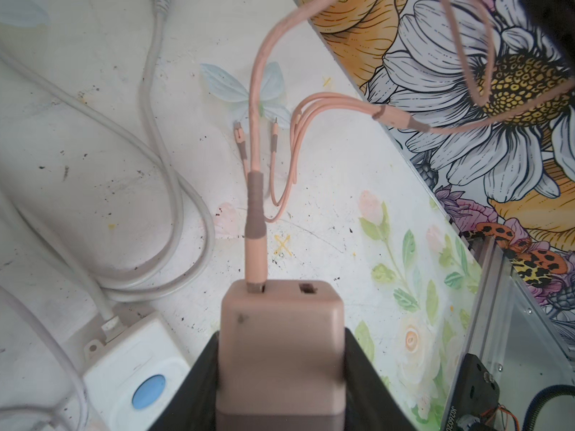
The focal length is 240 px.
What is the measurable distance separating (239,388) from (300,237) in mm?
196

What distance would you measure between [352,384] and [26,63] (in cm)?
29.6

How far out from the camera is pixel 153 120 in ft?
0.710

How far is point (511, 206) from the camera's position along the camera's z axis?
0.412 meters

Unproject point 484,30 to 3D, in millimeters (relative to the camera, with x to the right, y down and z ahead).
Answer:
(249, -218, 305)

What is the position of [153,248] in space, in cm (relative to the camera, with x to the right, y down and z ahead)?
(-11.0, 2.5, 19.7)

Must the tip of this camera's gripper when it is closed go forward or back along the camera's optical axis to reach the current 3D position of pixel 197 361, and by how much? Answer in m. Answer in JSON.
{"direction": "back", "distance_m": 0.019}

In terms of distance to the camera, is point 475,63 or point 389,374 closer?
point 389,374

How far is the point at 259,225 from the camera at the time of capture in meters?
0.083

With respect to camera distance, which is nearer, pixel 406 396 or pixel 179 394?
pixel 179 394

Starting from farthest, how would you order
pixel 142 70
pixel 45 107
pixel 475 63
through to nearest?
pixel 475 63 > pixel 142 70 > pixel 45 107

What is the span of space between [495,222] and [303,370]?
51.9 cm

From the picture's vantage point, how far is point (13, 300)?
0.505 feet

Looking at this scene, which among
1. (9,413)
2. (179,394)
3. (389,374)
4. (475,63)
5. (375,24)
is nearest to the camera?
(179,394)

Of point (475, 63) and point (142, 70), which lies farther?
point (475, 63)

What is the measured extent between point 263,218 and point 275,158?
0.197 m

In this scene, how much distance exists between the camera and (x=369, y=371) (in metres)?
0.074

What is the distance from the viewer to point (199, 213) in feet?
0.721

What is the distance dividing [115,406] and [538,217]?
573 millimetres

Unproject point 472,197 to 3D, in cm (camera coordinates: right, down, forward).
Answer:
(32.9, -3.1, 43.9)

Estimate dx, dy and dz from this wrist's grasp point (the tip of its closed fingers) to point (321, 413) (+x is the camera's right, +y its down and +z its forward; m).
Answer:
(0.014, 0.008, -0.020)

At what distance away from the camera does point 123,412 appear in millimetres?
148

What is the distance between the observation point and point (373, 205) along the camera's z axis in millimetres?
330

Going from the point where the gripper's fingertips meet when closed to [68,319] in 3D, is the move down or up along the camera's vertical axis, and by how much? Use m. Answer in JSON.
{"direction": "down", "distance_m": 0.019}

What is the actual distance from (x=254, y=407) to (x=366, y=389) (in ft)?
0.109

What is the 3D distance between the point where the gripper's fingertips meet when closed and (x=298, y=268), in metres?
0.162

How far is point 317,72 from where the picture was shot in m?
0.335
